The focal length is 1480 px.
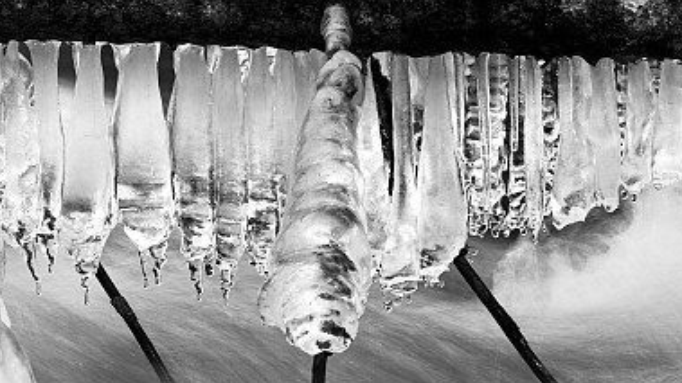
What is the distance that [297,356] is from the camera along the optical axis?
6.32 metres

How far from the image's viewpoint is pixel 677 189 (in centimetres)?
750

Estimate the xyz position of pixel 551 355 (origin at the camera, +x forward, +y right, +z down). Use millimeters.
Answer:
(6921, 991, 770)

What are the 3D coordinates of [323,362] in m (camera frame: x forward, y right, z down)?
(2.50, -0.03, 0.29)

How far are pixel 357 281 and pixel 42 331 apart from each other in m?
4.74

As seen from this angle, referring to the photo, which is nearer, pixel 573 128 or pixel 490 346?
pixel 573 128

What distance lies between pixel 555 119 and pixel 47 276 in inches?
169

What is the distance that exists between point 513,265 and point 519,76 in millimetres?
4635

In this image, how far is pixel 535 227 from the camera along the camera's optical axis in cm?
304

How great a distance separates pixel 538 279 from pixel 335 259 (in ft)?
18.1

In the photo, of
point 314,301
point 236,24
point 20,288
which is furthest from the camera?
point 20,288

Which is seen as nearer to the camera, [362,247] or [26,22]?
[362,247]

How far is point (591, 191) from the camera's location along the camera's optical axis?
296cm

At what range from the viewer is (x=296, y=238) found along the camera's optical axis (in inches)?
75.4

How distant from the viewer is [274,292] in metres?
1.85

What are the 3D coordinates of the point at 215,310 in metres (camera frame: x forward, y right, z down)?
(6.66, -0.57, 0.53)

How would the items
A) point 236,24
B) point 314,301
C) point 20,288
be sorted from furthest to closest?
point 20,288 → point 236,24 → point 314,301

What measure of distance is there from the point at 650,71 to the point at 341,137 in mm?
911

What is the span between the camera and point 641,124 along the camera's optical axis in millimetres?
2823

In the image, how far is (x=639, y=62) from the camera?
8.82 feet

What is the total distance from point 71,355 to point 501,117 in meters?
3.89

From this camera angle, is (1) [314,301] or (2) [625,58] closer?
(1) [314,301]

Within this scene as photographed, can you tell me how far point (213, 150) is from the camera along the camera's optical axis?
286cm
